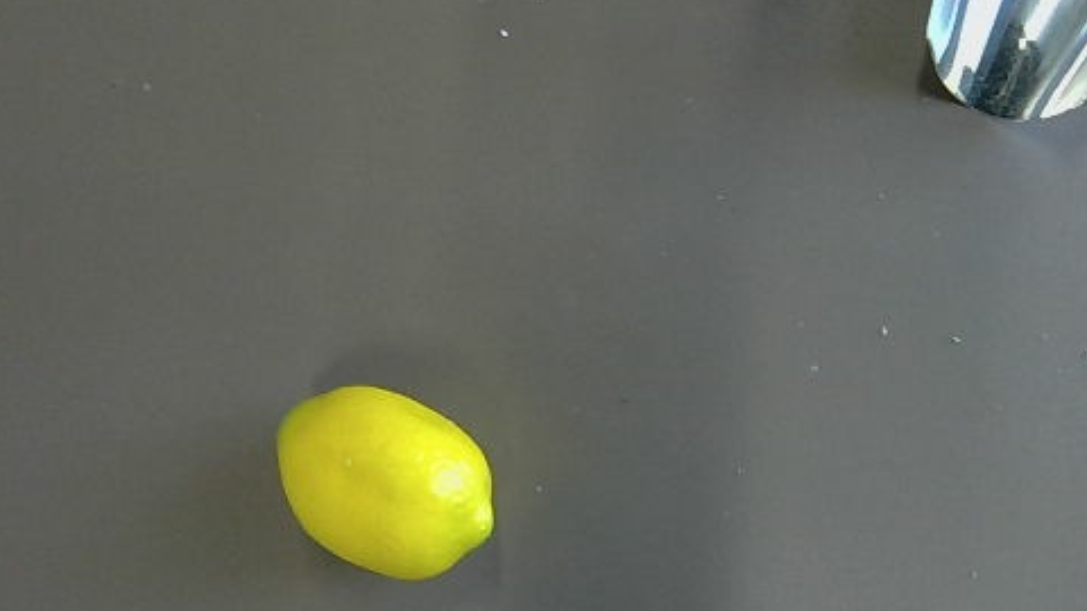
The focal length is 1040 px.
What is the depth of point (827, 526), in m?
0.408
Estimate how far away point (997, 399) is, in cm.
40.4
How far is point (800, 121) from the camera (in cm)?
42.6
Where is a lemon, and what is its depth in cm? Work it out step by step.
Location: (388, 483)
Endpoints: (279, 429), (487, 533)
Apparent size = sqrt((487 - 279)^2 + (533 - 429)^2) = 233 px
Actual size: about 8.8 cm
Depth = focal length * actual size / apparent size = 1040 * 8.8 / 233 = 39.3 cm
